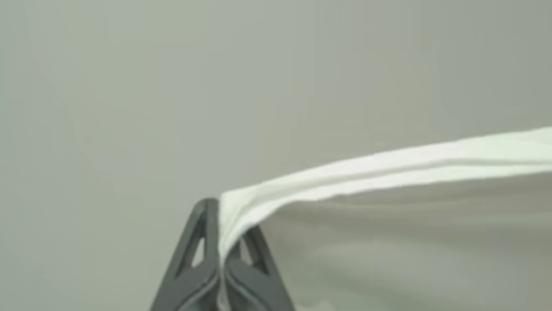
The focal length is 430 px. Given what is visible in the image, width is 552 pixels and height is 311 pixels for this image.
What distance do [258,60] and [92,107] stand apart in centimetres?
19.2

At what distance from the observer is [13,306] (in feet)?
1.54

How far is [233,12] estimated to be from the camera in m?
0.46

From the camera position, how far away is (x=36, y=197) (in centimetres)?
45.7

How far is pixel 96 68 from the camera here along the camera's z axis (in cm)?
44.9

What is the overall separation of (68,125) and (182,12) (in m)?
0.18

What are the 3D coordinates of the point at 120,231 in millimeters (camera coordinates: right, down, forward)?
(-184, 89, 483)

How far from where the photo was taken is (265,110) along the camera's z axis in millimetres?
490

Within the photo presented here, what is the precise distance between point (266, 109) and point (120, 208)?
20.6 centimetres

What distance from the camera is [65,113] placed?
17.77 inches

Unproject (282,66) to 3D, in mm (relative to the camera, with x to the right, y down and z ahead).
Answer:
(6, -98, 483)

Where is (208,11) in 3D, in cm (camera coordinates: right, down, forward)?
(-7.3, -15.4, 45.9)

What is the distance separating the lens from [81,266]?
1.571 ft

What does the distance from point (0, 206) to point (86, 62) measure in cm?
19.8

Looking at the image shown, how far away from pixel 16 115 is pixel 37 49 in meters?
0.08

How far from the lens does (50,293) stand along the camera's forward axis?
0.48 metres

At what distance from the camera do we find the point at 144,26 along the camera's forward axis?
17.66 inches

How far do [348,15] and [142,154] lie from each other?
0.890ft
